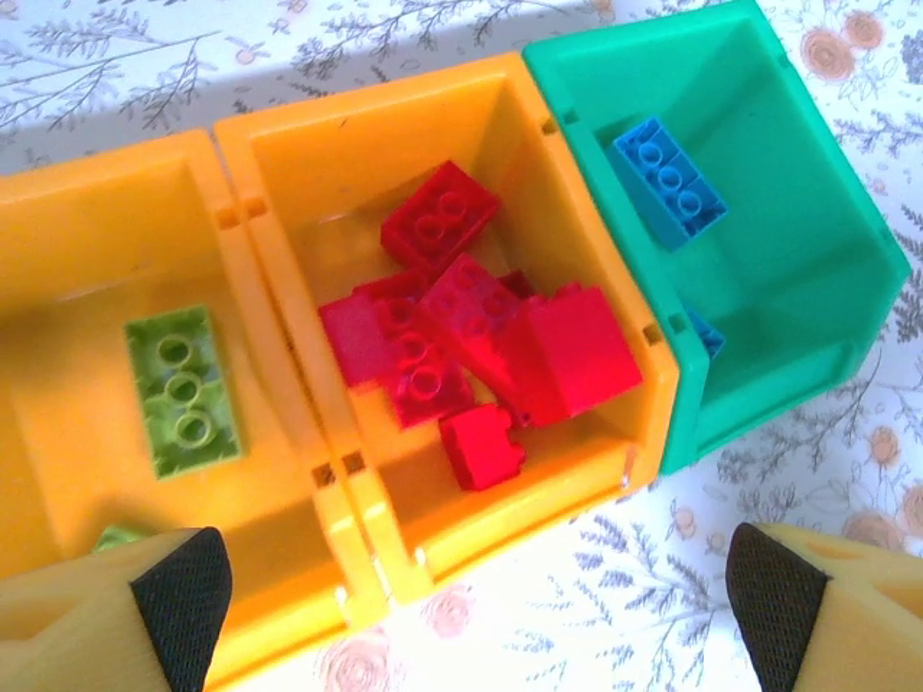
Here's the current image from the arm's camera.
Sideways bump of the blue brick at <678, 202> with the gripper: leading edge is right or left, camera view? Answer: right
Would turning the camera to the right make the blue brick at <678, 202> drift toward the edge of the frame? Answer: no
